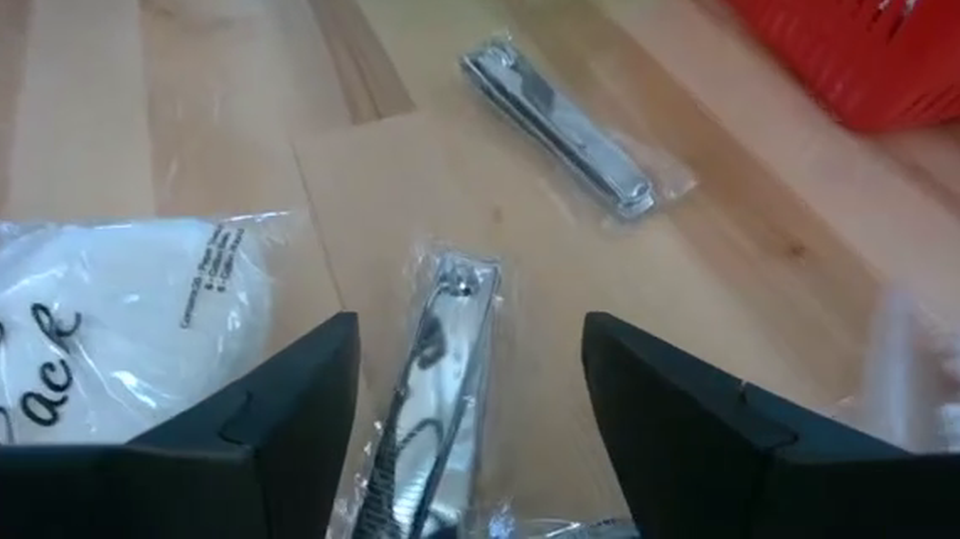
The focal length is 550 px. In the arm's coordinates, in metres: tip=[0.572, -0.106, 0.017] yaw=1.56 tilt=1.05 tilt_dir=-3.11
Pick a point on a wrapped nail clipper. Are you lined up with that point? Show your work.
Wrapped nail clipper: at (437, 388)
Where the gripper would land if lowered vertically: (481, 379)
Gap right in the image ≈ -0.010 m
Gap up in the image ≈ -0.002 m
Image right, in the arm's axes = (cos(yaw), sin(yaw)) = (cos(1.56), sin(1.56)) = (0.011, 1.000)
Image up, in the arm's axes = (-sin(yaw), cos(yaw)) = (-1.000, 0.011)
Move = gap right × image right + gap up × image up = -0.010 × (0.011, 1.000) + (-0.002) × (-1.000, 0.011) = (0.002, -0.010) m
Target = tip + move = (0.572, -0.106) + (0.002, -0.010) = (0.574, -0.116) m
Length of the move = √(0.002² + (-0.010)²) = 0.010 m
Lined up (within 0.02 m)? 0.010 < 0.02, so yes
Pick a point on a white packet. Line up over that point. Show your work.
White packet: at (76, 324)
Where the gripper would land if lowered vertically: (481, 379)
Gap right in the image ≈ -0.086 m
Gap up in the image ≈ 0.005 m
Image right, in the arm's axes = (cos(yaw), sin(yaw)) = (cos(1.56), sin(1.56)) = (0.011, 1.000)
Image up, in the arm's axes = (-sin(yaw), cos(yaw)) = (-1.000, 0.011)
Move = gap right × image right + gap up × image up = -0.086 × (0.011, 1.000) + 0.005 × (-1.000, 0.011) = (-0.006, -0.086) m
Target = tip + move = (0.572, -0.106) + (-0.006, -0.086) = (0.566, -0.192) m
Length of the move = √((-0.006)² + (-0.086)²) = 0.086 m
Already lined up (within 0.02 m)? 0.086 ≥ 0.02, so no
